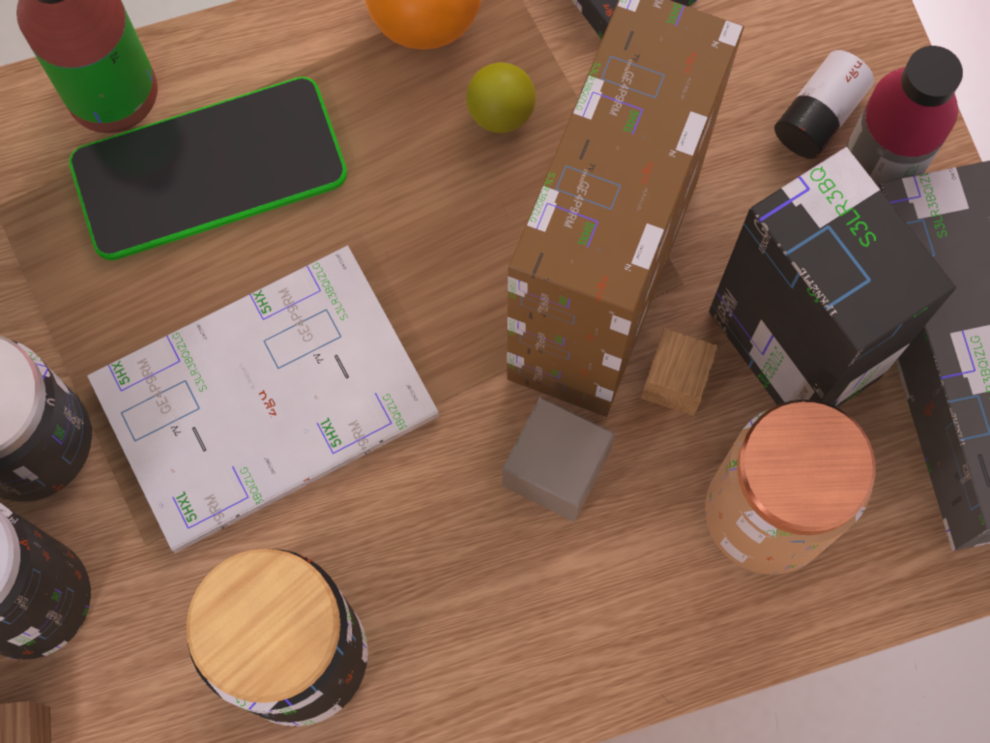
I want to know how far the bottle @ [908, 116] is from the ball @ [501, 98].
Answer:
Around 24.0 cm, point to point.
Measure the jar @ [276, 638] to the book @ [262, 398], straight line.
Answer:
Looks like 20.9 cm.
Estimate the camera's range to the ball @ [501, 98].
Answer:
About 95.1 cm from the camera.
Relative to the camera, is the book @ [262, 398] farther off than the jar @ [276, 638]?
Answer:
Yes.
